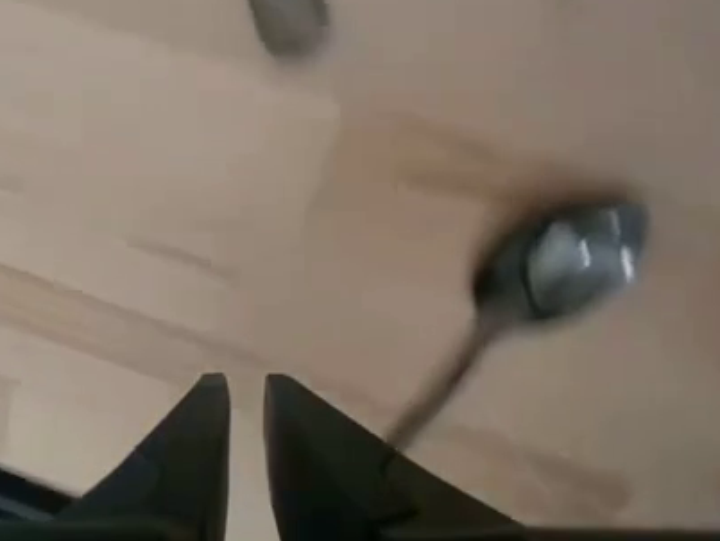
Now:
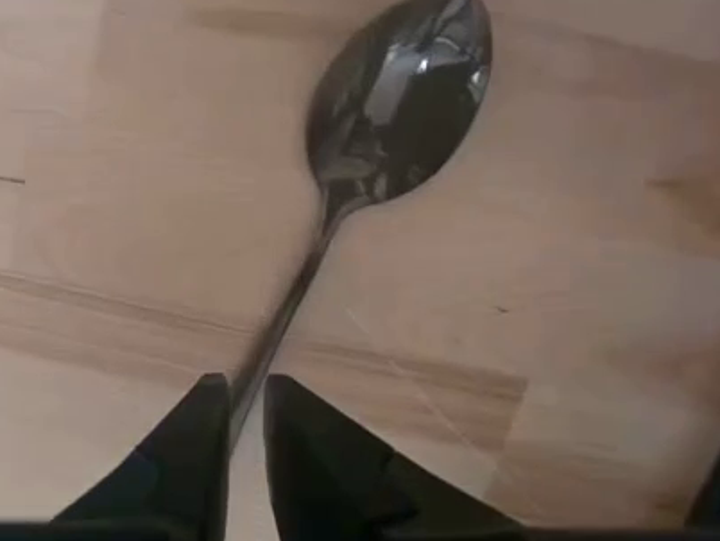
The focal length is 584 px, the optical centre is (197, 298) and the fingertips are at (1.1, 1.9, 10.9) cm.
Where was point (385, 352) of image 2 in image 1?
[513, 444]
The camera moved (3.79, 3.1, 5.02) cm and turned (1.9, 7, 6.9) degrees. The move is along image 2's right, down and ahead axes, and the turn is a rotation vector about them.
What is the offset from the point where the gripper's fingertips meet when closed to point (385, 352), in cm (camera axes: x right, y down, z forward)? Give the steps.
In image 1: (513, 444)
Lens distortion: small
With the camera's turn undone = (513, 444) rotated by (-1.9, -7, -6.9) degrees = (443, 423)
Disparity in y = 423 - 352 = 71 px
Pixels from centre = 423 - 298 = 125 px
Depth = (focal length · move down - pixels from centre · move ahead) / disparity = (584 · 3.1 - 125 · 5.02) / 71 = (1810.4 - 627.5) / 71 = 1182.9 / 71 = 16.7 cm
Right of the camera = (x - centre x) · depth / focal length = (385 - 197) · 16.7 / 584 = 5.4 cm
Down from the camera = (y - centre y) · depth / focal length = (352 - 298) · 16.7 / 584 = 1.5 cm
From the fingertips = (right, down, depth) - fingertips = (5.4, 1.5, 16.7) - (1.1, 1.9, 10.9) = (4.3, -0.4, 5.8) cm
If I closed now, would that point be between the fingertips? no
